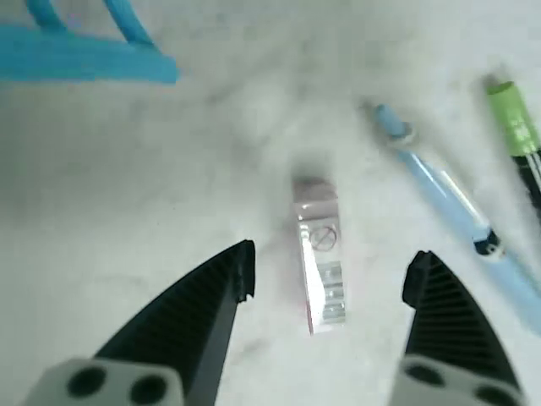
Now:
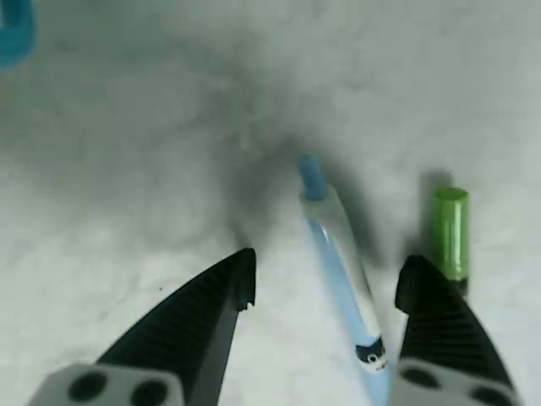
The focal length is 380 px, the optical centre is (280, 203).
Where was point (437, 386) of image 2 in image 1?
on the gripper
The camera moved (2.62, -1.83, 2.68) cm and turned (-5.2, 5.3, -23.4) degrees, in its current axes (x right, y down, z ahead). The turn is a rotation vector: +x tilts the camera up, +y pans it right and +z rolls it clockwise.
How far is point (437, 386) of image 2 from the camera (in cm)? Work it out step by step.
Match in image 1: it moves with the camera, so can't triangulate
Depth ≈ 7.4 cm
